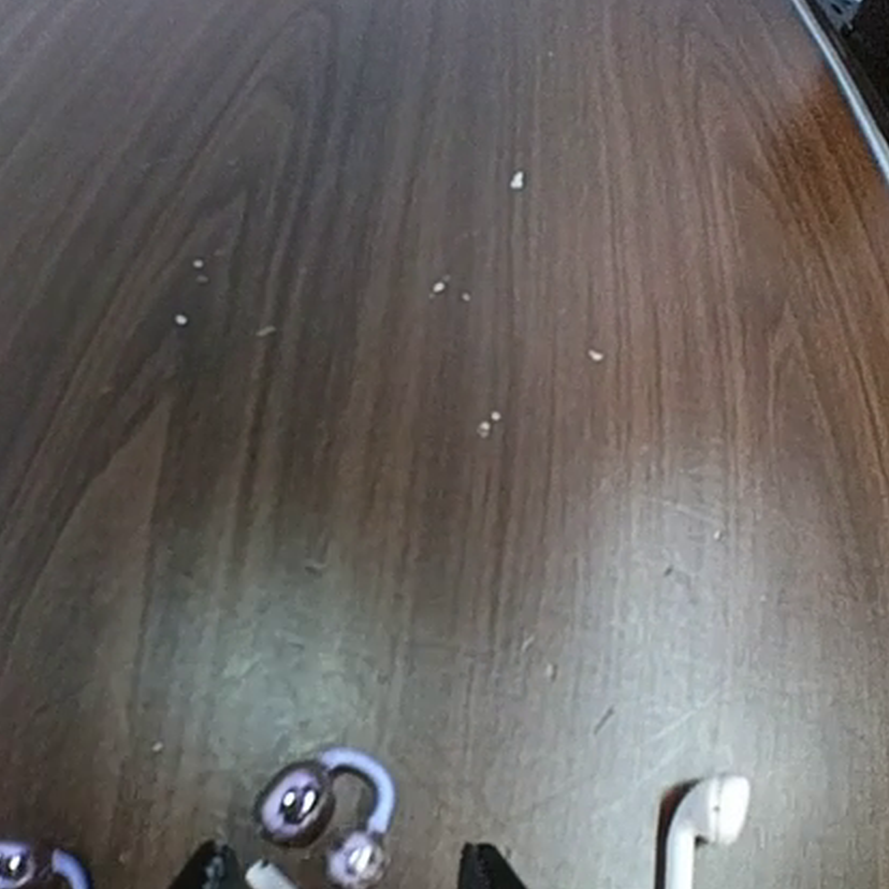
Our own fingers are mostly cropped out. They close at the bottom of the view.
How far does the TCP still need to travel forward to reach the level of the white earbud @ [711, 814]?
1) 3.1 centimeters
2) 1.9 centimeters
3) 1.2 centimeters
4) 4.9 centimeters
1
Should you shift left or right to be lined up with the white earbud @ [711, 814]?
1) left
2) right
2
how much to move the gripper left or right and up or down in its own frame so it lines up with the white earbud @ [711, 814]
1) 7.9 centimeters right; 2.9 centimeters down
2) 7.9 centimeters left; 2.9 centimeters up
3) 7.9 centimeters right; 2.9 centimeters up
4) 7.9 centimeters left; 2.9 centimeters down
1
